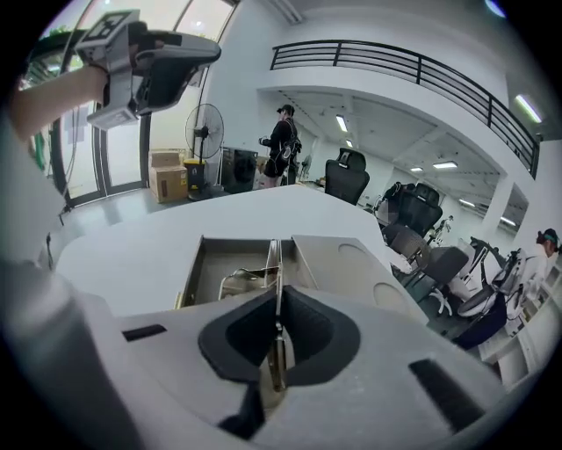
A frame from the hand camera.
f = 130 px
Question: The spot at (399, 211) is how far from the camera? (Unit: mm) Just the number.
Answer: 1254

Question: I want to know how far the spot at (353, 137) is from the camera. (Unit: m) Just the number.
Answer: 4.372

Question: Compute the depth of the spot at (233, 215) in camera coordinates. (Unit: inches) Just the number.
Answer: 13.9

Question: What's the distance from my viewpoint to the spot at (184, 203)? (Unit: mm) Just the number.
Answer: 1738

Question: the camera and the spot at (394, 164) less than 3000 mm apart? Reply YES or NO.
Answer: NO

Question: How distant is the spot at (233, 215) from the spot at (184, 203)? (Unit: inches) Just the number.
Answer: 77.0

